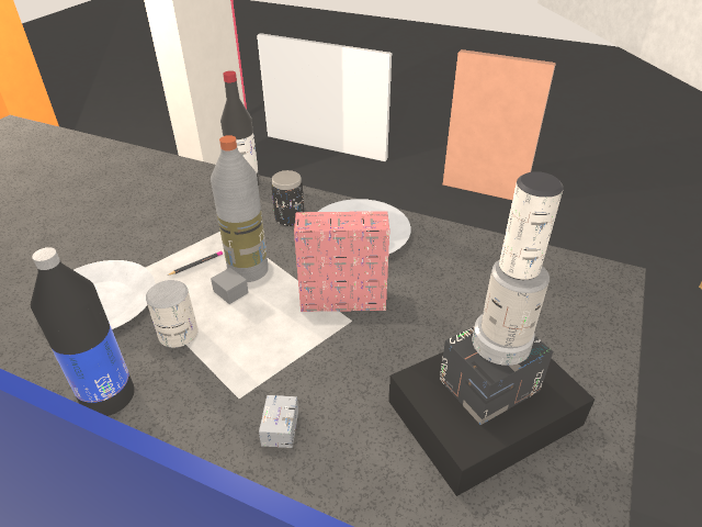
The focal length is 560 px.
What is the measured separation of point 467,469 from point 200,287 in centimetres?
66.7

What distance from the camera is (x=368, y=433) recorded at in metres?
0.902

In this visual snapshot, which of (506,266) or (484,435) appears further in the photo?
(484,435)

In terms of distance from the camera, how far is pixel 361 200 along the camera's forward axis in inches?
54.76

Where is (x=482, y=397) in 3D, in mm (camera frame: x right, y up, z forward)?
(188, -193, 800)

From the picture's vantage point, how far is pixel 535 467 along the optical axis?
855 mm

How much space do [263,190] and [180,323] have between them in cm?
55.6

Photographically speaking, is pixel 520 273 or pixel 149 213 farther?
pixel 149 213

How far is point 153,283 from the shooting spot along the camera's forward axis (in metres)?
1.150

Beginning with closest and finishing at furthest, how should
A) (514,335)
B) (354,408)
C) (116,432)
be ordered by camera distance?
(116,432)
(514,335)
(354,408)

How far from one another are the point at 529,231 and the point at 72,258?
3.352ft

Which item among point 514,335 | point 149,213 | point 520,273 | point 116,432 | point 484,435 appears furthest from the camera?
point 149,213

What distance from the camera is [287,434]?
857mm

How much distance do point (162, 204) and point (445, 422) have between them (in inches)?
36.85

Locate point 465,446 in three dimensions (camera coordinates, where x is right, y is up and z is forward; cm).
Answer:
(16.5, -26.3, 80.3)

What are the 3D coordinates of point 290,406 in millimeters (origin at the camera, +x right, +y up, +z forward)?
(-97, -229, 893)

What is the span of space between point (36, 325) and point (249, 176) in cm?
51.2

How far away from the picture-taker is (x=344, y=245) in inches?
39.83

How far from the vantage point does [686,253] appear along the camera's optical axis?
2523 millimetres

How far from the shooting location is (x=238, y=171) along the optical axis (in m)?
1.036

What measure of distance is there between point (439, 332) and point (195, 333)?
46.5cm

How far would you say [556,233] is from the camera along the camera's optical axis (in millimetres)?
2643
